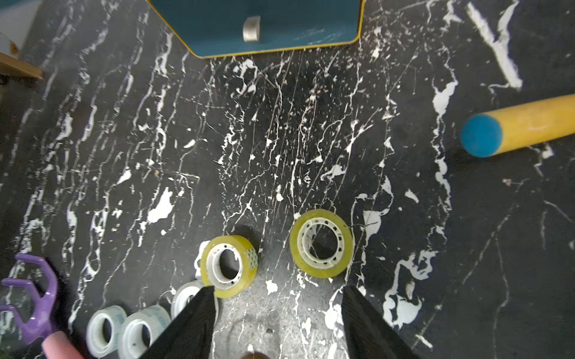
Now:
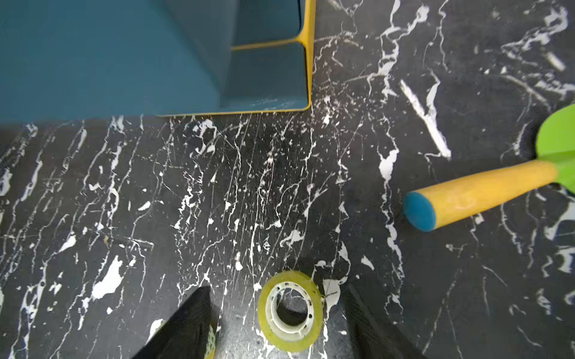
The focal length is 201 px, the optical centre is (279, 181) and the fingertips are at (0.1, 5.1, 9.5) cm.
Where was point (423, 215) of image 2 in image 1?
[485, 138]
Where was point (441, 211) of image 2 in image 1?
[509, 130]
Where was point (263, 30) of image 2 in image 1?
out of view
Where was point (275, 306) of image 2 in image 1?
[307, 240]
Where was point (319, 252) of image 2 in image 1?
[361, 185]
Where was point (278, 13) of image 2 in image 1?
out of view
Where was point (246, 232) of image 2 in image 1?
[287, 166]
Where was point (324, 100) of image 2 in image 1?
[374, 32]
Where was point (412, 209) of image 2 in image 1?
[471, 135]
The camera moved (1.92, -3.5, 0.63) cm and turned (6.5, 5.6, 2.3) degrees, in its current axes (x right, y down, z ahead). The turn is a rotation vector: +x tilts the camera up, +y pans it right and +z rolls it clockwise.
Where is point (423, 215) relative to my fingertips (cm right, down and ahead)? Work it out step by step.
Same point in image 1: (485, 138)
Lens distortion: small
Without the rotation = (485, 138) rotated by (-6.5, -5.6, -2.3) degrees = (444, 157)
Parallax in y = 157 − 215 = -58 px
Pixels from centre = 157 − 181 = -24 px
Depth = (focal length × move down − pixels from centre × move ahead) / parallax = (201 × (-3.5) − (-24) × 0.63) / (-58) = (-703.5 − (-15.12)) / (-58) = -688.38 / (-58) = 11.9 cm
Right of the camera = (x − centre x) × depth / focal length = (423 − 279) × 11.9 / 201 = 8.5 cm
Down from the camera = (y − centre y) × depth / focal length = (215 − 181) × 11.9 / 201 = 2.0 cm
From the fingertips = (right, down, depth) − fingertips = (8.5, 2.0, 11.9) − (0.1, 5.1, 9.5) = (8.4, -3.1, 2.4) cm
Between the fingers? no
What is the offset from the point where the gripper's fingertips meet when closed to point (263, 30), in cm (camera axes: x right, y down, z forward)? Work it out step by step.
Same point in image 1: out of view, so can't triangulate
Depth by eye ≈ 13.0 cm
Right of the camera ≈ -1.0 cm
Down from the camera ≈ -9.1 cm
From the fingertips = (right, down, depth) − fingertips = (-1.0, -9.1, 13.0) − (0.1, 5.1, 9.5) = (-1.1, -14.2, 3.5) cm
Between the fingers? no
